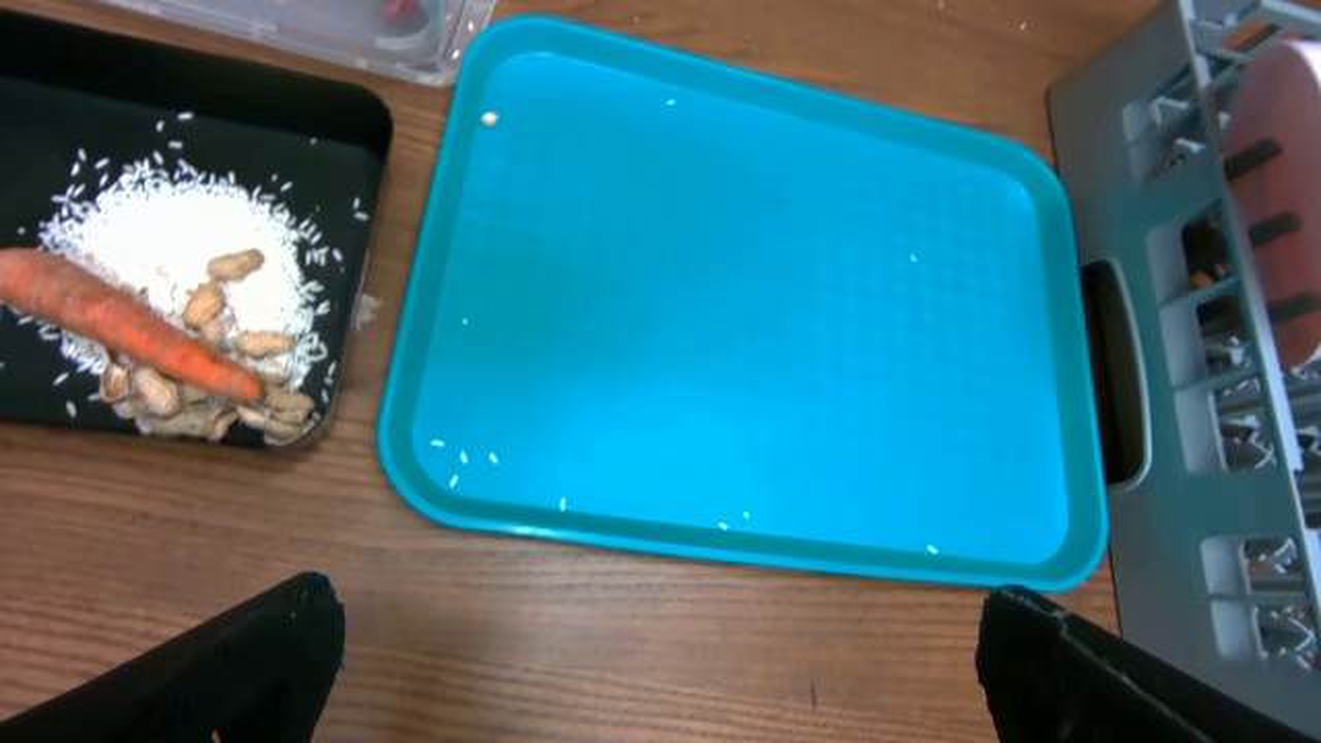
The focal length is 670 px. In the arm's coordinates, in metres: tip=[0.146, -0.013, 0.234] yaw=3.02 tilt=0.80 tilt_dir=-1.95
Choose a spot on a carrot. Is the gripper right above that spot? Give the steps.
Carrot: pixel (52, 289)
Going straight down, the gripper lands at: (527, 593)
Gap right in the picture ≈ -0.205 m
Gap up in the picture ≈ 0.117 m
Picture right, in the arm's axes = (cos(yaw), sin(yaw)) = (cos(3.02), sin(3.02)) = (-0.993, 0.121)
Picture up, in the arm's axes = (-sin(yaw), cos(yaw)) = (-0.121, -0.993)
Move = gap right × picture right + gap up × picture up = -0.205 × (-0.993, 0.121) + 0.117 × (-0.121, -0.993) = (0.189, -0.141) m
New position = tip + move = (0.146, -0.013) + (0.189, -0.141) = (0.335, -0.154) m
Length of the move = √(0.189² + (-0.141)²) = 0.236 m
Lined up (within 0.02 m)? 0.236 ≥ 0.02, so no
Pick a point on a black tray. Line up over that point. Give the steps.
Black tray: pixel (93, 83)
Going straight down, the gripper lands at: (527, 593)
Gap right in the picture ≈ -0.228 m
Gap up in the picture ≈ 0.237 m
Picture right, in the arm's axes = (cos(yaw), sin(yaw)) = (cos(3.02), sin(3.02)) = (-0.993, 0.121)
Picture up, in the arm's axes = (-sin(yaw), cos(yaw)) = (-0.121, -0.993)
Move = gap right × picture right + gap up × picture up = -0.228 × (-0.993, 0.121) + 0.237 × (-0.121, -0.993) = (0.198, -0.263) m
New position = tip + move = (0.146, -0.013) + (0.198, -0.263) = (0.344, -0.276) m
Length of the move = √(0.198² + (-0.263)²) = 0.329 m
Already lined up (within 0.02 m)? 0.329 ≥ 0.02, so no
